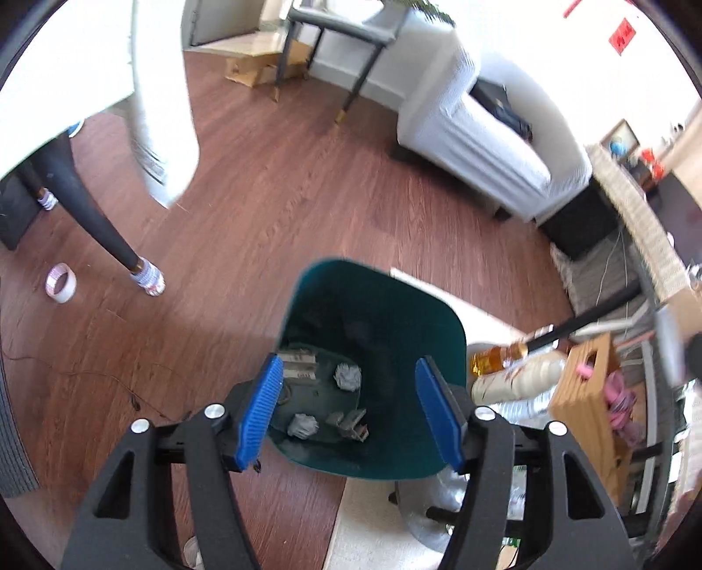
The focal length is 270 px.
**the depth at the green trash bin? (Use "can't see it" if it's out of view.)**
14.2 in

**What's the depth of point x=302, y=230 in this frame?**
25.4 in

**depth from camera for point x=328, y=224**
27.0 in

